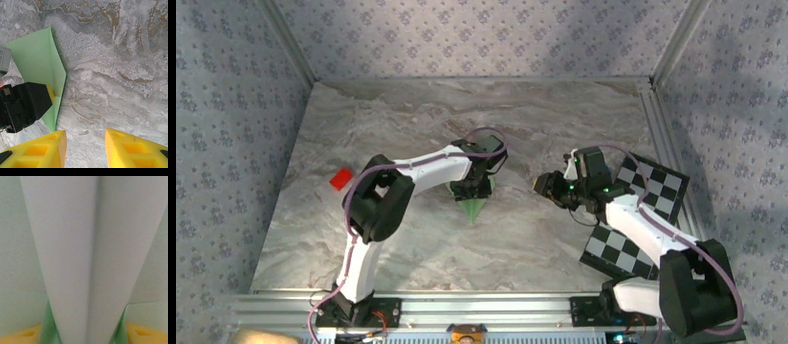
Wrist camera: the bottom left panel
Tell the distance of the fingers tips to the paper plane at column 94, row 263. 1.5 in
